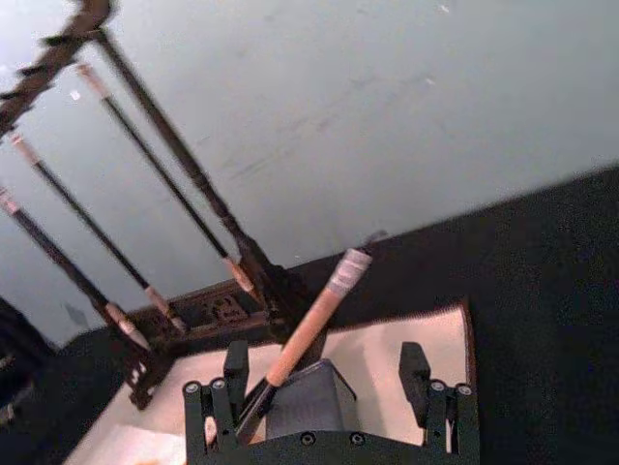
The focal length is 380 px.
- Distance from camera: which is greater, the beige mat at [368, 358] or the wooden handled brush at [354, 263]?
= beige mat
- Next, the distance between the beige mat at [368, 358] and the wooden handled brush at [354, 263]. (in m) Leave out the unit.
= 0.132
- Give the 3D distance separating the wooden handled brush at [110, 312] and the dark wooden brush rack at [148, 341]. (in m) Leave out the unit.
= 0.061
